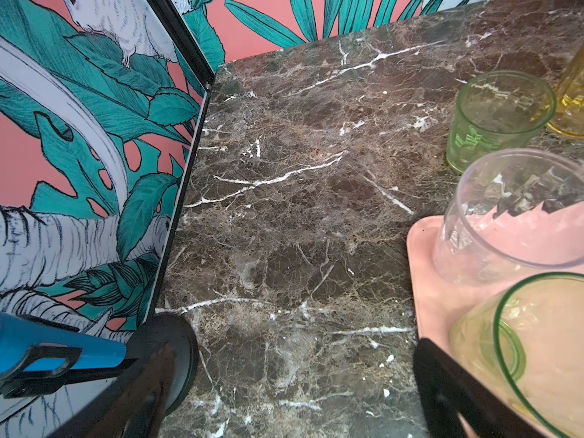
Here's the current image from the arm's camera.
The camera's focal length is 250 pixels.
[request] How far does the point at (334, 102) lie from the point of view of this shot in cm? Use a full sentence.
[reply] The point at (334, 102) has a depth from the camera of 43 centimetres.
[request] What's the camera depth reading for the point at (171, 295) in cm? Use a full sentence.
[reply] The distance from the camera to the point at (171, 295) is 37 centimetres.
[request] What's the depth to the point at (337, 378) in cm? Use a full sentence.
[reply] The point at (337, 378) is at a depth of 28 centimetres.
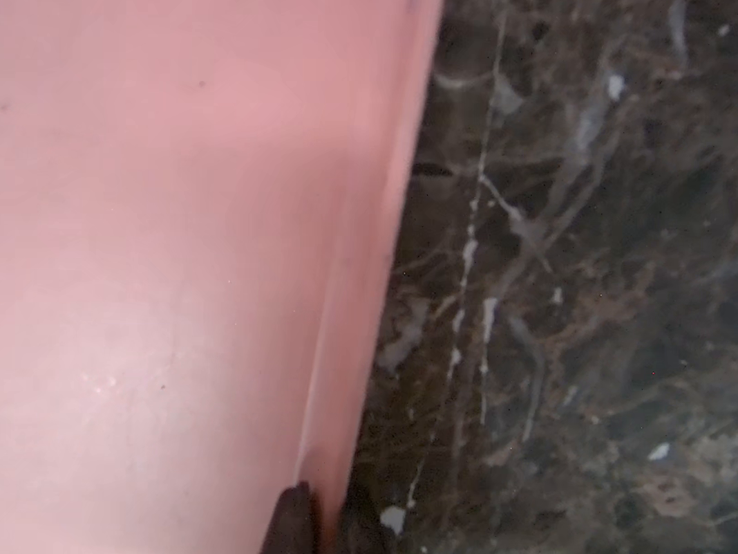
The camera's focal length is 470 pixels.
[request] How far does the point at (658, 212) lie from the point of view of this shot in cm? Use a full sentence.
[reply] The point at (658, 212) has a depth from the camera of 9 centimetres.
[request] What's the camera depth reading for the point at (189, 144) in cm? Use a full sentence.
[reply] The distance from the camera to the point at (189, 144) is 8 centimetres.
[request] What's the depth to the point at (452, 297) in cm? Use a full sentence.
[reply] The point at (452, 297) is at a depth of 10 centimetres.
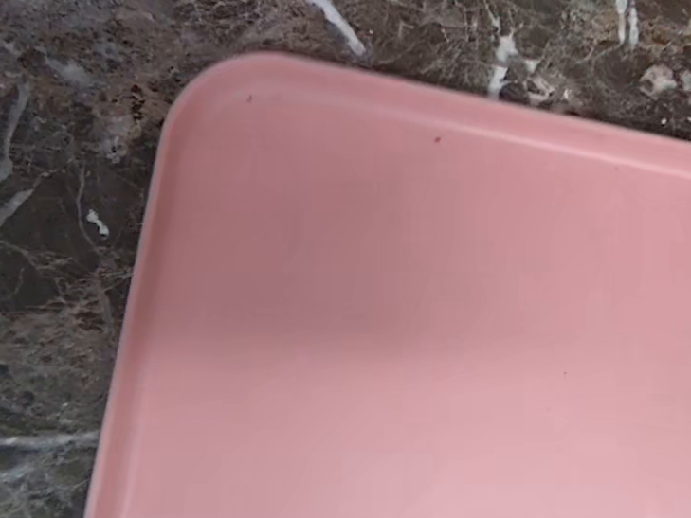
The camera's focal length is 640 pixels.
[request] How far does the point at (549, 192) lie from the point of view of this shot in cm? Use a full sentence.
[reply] The point at (549, 192) has a depth from the camera of 24 centimetres.
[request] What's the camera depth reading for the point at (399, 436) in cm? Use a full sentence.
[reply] The distance from the camera to the point at (399, 436) is 22 centimetres.
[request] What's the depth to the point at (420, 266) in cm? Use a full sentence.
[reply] The point at (420, 266) is at a depth of 23 centimetres.
